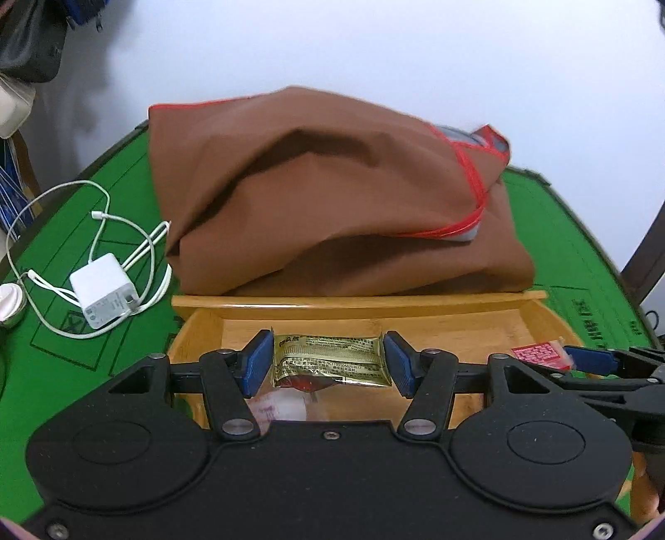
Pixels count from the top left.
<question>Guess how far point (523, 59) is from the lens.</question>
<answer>approximately 476mm</answer>
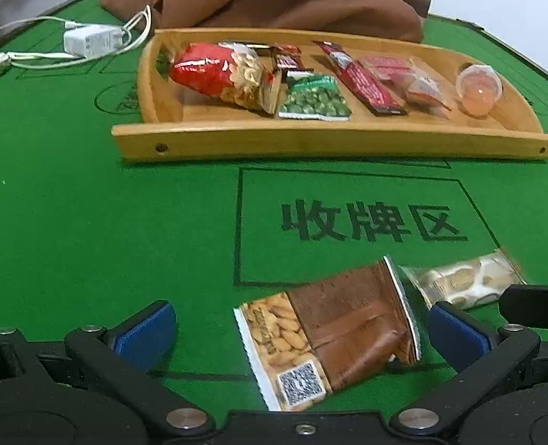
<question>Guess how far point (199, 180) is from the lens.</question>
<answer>approximately 240mm</answer>
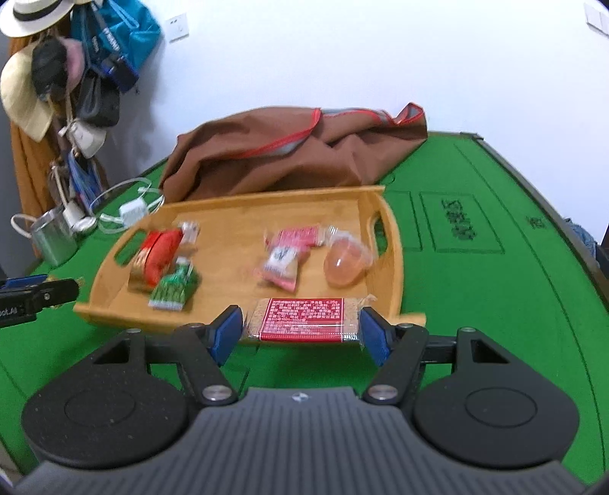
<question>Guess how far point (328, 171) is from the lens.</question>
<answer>approximately 398mm</answer>
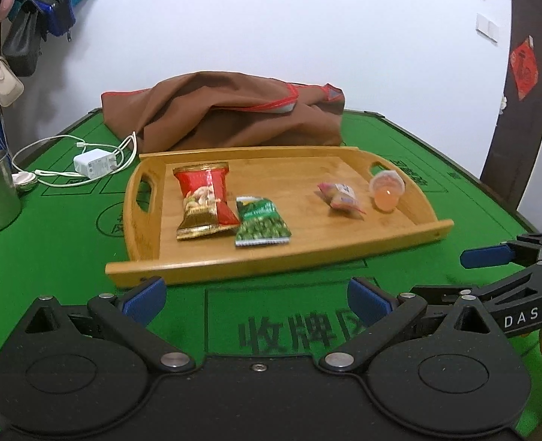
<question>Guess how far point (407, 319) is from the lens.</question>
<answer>approximately 79mm</answer>
